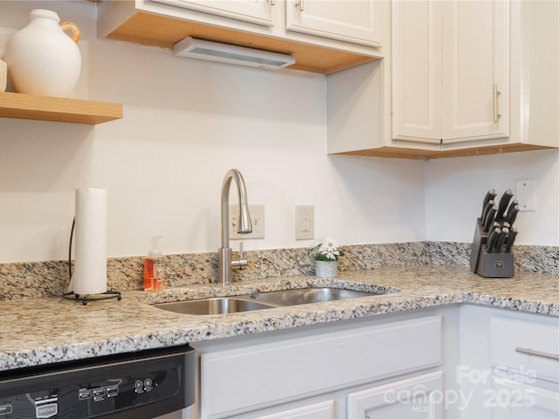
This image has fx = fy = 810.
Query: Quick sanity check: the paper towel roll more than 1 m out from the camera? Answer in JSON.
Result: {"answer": true}
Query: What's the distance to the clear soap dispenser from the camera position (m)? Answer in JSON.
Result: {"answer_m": 2.26}
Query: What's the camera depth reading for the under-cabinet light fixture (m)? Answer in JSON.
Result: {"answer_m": 2.35}
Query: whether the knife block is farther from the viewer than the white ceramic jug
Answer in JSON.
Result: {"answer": true}
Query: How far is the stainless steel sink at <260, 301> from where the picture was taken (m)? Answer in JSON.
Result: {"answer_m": 2.37}
